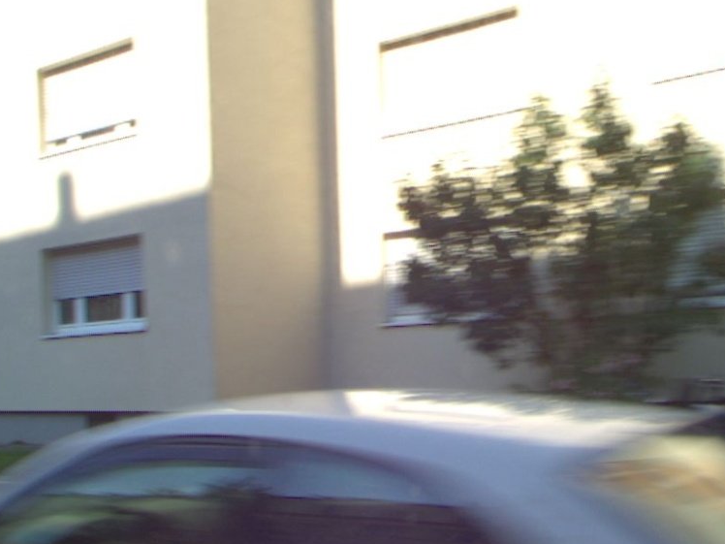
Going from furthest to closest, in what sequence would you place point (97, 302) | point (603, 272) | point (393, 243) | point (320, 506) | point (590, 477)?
1. point (97, 302)
2. point (393, 243)
3. point (603, 272)
4. point (320, 506)
5. point (590, 477)

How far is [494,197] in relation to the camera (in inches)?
459

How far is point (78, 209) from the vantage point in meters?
15.2

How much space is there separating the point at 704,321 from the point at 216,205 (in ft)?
22.4

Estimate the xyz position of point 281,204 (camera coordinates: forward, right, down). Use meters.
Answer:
(14.61, -1.21, -0.95)

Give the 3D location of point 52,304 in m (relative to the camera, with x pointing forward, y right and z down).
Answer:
(15.75, -5.07, 0.51)

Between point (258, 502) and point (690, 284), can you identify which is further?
point (690, 284)

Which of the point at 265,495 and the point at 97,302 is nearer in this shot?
the point at 265,495

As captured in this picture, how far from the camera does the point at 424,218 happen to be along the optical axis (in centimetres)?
1103

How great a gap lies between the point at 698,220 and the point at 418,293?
2.95 metres

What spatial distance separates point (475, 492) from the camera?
2.09 meters

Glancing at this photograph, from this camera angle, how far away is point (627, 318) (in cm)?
1224

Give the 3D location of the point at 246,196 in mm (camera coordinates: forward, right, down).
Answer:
(13982, -1664, -1015)

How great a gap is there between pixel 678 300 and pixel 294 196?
666 cm

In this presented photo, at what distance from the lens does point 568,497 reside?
2014mm

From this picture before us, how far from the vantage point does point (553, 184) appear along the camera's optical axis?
9.74 m

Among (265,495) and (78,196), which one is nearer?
(265,495)

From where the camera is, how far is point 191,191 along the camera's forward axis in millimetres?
13663

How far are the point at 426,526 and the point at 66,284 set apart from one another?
13614mm

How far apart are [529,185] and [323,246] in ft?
16.8

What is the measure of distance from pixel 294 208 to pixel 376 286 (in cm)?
169

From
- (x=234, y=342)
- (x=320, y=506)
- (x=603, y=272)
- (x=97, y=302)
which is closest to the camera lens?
(x=320, y=506)

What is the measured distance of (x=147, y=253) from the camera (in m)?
14.1
